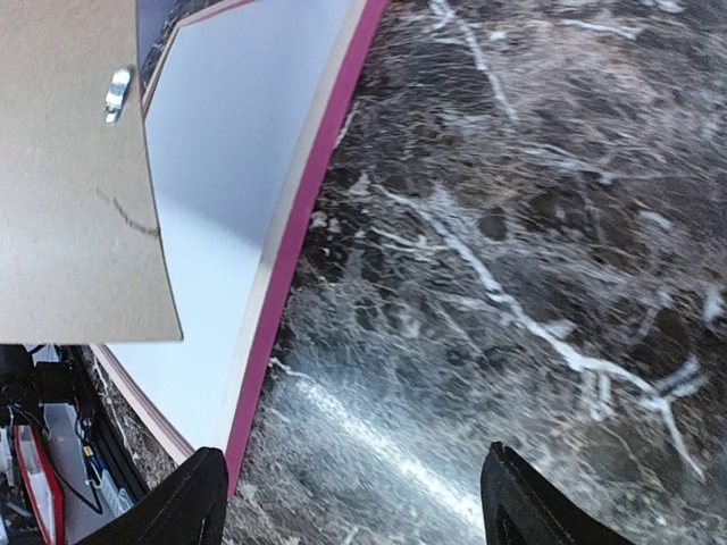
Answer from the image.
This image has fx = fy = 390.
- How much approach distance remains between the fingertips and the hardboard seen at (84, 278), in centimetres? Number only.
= 8.6
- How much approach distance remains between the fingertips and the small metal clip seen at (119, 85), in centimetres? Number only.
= 9.3
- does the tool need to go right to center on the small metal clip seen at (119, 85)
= Nope.
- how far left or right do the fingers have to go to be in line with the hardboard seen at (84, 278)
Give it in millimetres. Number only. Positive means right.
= -137
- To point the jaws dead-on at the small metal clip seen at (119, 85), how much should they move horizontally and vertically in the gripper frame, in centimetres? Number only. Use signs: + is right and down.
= [-10.1, -10.2]
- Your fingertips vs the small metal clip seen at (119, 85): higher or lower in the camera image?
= Lower.
